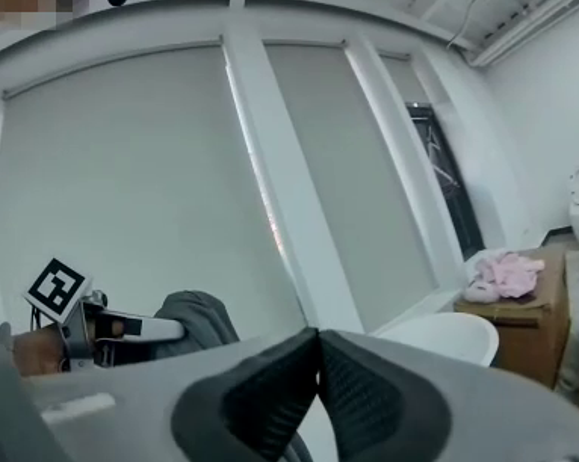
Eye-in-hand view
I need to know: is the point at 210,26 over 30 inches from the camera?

Yes

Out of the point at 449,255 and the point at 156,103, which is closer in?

point at 156,103

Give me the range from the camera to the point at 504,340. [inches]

29.1

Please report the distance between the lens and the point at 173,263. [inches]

42.1

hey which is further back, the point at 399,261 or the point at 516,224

point at 516,224

